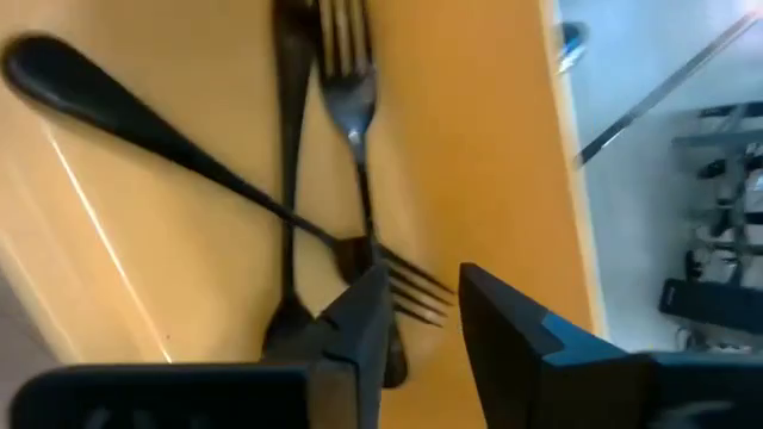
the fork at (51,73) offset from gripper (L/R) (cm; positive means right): -10.0
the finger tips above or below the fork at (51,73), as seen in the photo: below
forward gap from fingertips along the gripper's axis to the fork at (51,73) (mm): 13
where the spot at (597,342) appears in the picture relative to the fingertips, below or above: below
